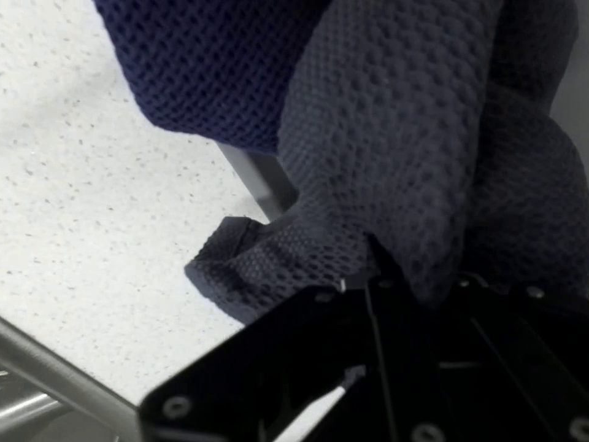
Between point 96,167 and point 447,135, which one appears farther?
point 96,167

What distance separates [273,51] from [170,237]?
0.17 metres

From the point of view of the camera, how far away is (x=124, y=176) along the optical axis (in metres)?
0.27

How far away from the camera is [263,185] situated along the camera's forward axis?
252 millimetres

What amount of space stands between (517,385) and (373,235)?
2.66 inches

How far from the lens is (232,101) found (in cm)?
16.8

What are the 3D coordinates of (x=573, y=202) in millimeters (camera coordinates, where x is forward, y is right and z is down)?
(135, 87, -6)

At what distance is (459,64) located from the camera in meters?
0.11

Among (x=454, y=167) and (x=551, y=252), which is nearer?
(x=454, y=167)

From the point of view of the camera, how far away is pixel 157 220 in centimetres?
28.5

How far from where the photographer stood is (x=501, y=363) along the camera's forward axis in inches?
3.40

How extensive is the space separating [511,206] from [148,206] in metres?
0.21

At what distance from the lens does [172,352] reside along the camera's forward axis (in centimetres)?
36.2

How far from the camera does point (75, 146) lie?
252 mm

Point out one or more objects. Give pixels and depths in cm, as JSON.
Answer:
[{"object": "speckled white counter", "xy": [42, 153], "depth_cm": 25.3}]

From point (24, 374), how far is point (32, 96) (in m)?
0.24

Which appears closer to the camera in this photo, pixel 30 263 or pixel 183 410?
pixel 183 410

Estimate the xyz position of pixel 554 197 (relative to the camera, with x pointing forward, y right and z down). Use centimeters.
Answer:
(13.4, 8.0, -0.7)
